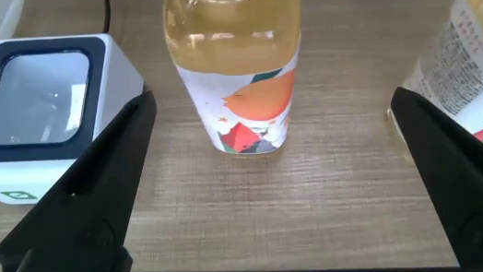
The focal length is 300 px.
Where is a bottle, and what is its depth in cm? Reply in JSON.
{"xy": [232, 32], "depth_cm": 12.3}
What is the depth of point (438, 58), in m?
0.176
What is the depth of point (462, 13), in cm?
15.2
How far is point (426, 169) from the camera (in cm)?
9.7
